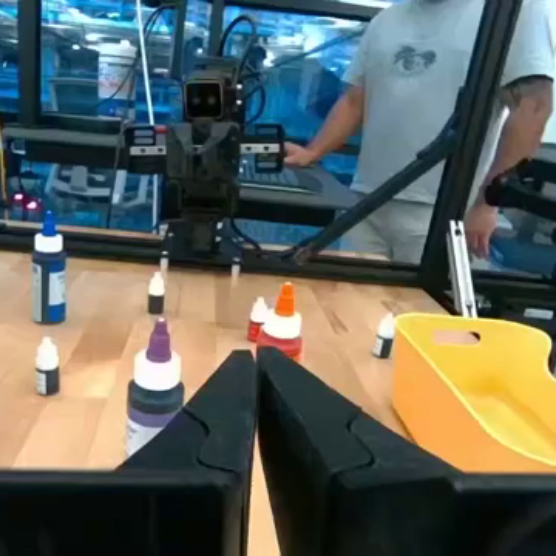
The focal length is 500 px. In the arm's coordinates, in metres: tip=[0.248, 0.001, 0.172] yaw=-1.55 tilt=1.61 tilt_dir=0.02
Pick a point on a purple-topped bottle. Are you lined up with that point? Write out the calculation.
Purple-topped bottle: pixel (158, 386)
Going straight down, the gripper lands: below the image
Gap right in the image ~ -0.032 m
Gap up in the image ~ 0.162 m
Image right, in the arm's axes = (cos(yaw), sin(yaw)) = (cos(-1.55), sin(-1.55)) = (0.021, -1.000)
Image up, in the arm's axes = (-sin(yaw), cos(yaw)) = (1.000, 0.021)
Move = gap right * image right + gap up * image up = -0.032 * (0.021, -1.000) + 0.162 * (1.000, 0.021) = (0.161, 0.035) m
New position = tip + move = (0.248, 0.001) + (0.161, 0.035) = (0.409, 0.036) m
Length of the move = sqrt(0.161**2 + 0.035**2) = 0.165 m
Lined up (within 0.02 m)? 0.165 >= 0.02, so no
